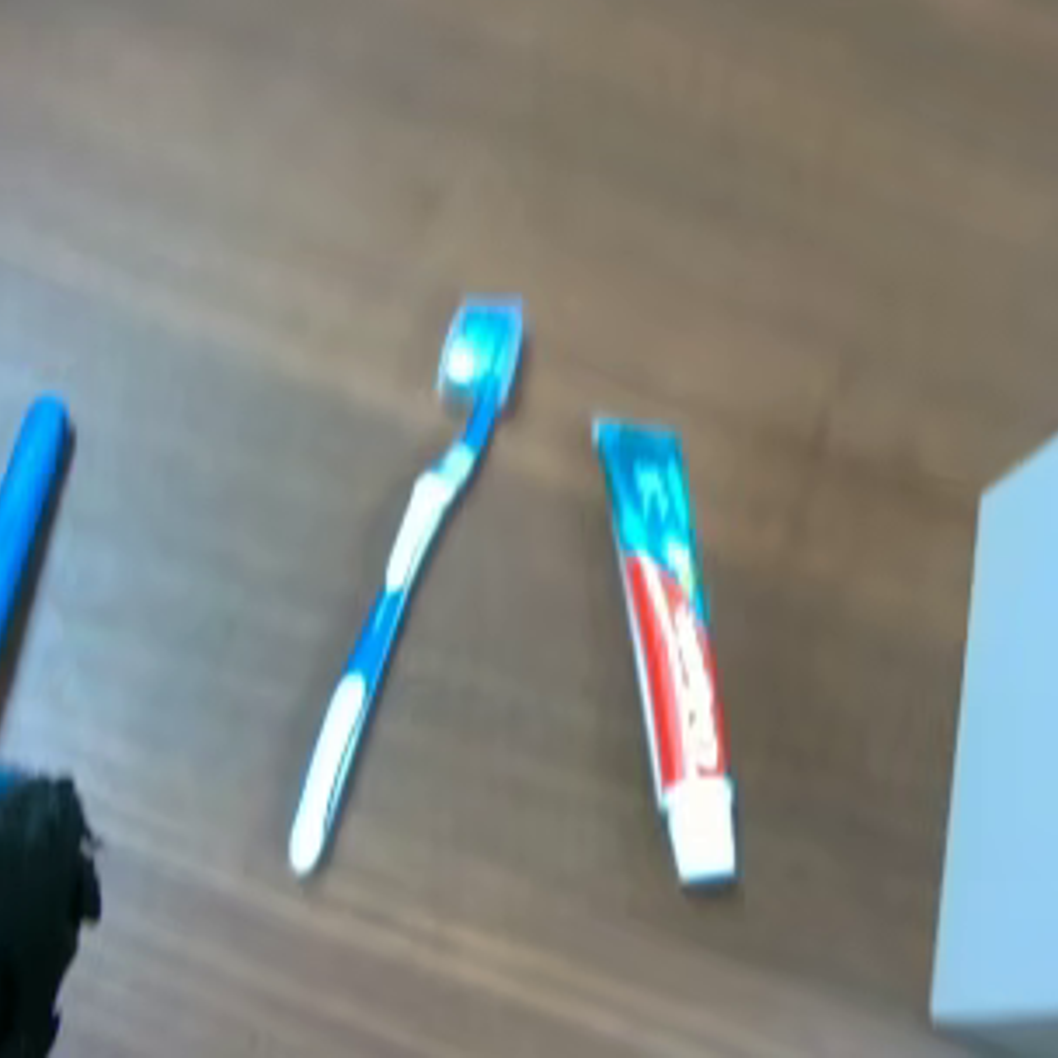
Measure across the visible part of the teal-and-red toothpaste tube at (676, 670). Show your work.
Actual size ≈ 14.4 cm
Edges: (635, 427), (713, 887)
Size in pixels = √((713 - 635)² + (887 - 427)²) = 467 px
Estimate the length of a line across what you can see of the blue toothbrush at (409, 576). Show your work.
Actual size ≈ 18.5 cm
Edges: (315, 870), (499, 300)
Size in pixels = √((499 - 315)² + (870 - 300)²) = 599 px
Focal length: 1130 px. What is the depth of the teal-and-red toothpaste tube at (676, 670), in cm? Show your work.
Distance = focal length · actual size / size in pixels = 1130 · 14.4 / 467 = 34.8 cm
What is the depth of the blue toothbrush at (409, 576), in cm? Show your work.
Distance = focal length · actual size / size in pixels = 1130 · 18.5 / 599 = 34.9 cm
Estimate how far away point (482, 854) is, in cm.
31.2
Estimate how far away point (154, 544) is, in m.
0.325
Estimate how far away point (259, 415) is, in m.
0.353
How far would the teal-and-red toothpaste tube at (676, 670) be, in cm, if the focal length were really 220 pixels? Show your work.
Distance = focal length · actual size / size in pixels = 220 · 14.4 / 467 = 6.8 cm
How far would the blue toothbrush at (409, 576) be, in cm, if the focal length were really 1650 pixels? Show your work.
Distance = focal length · actual size / size in pixels = 1650 · 18.5 / 599 = 51.0 cm
